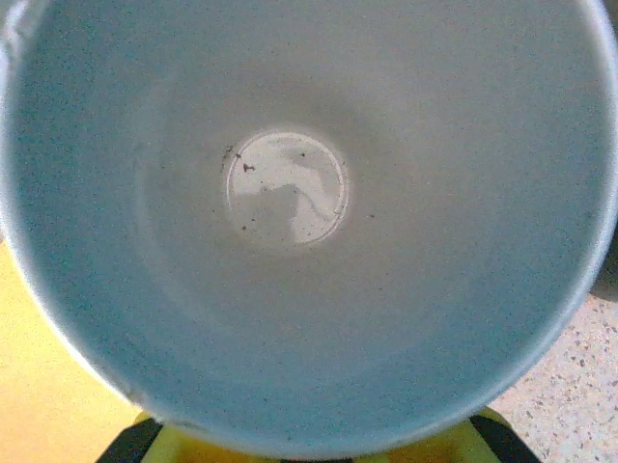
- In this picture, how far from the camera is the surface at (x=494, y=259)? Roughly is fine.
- Close to 7 cm.
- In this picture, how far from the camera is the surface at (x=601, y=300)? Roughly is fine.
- Close to 18 cm.
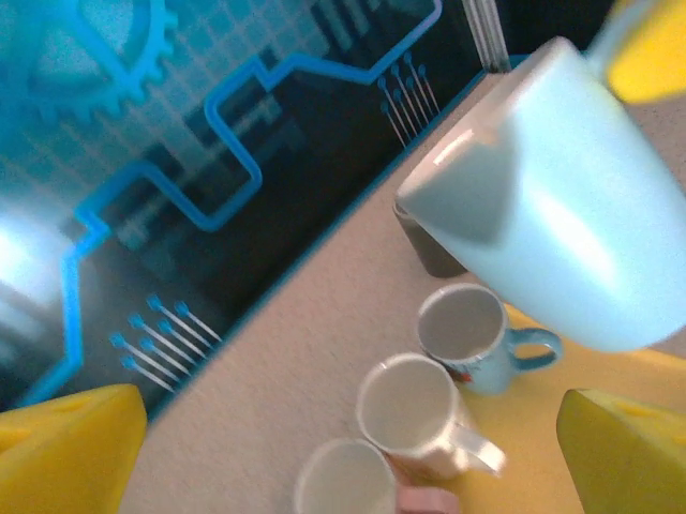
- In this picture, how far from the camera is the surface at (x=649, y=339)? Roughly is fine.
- Close to 15 cm.
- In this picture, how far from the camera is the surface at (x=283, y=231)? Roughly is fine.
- Close to 73 cm.
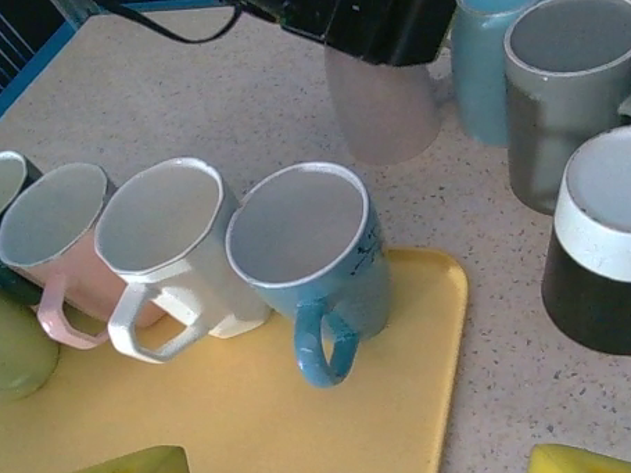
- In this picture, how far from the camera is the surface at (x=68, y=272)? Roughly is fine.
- Close to 34 cm.
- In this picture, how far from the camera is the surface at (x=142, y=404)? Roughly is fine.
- Close to 38 cm.
